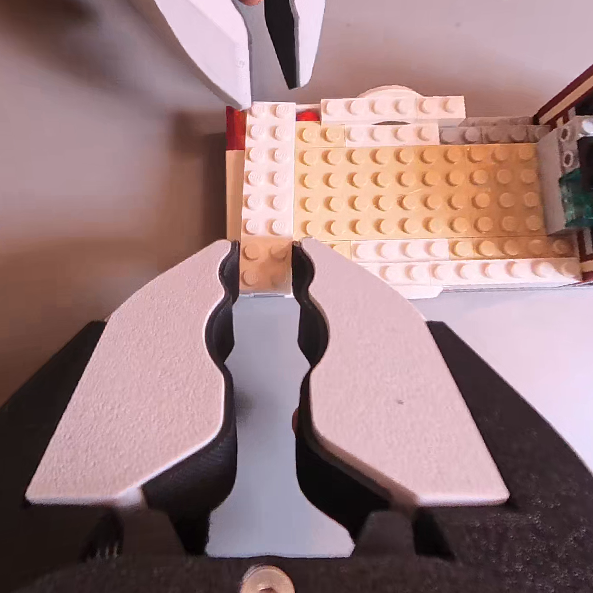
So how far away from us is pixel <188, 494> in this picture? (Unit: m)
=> It's 0.070m away.
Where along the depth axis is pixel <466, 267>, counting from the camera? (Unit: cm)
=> Somewhere near 14.9cm.
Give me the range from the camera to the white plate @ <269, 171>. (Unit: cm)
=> The depth is 14.7cm.
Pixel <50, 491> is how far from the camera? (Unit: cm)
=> 6.3cm from the camera.
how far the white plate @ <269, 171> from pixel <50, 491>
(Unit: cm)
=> Around 11.1cm, point to point.
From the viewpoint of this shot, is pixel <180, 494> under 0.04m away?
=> No.
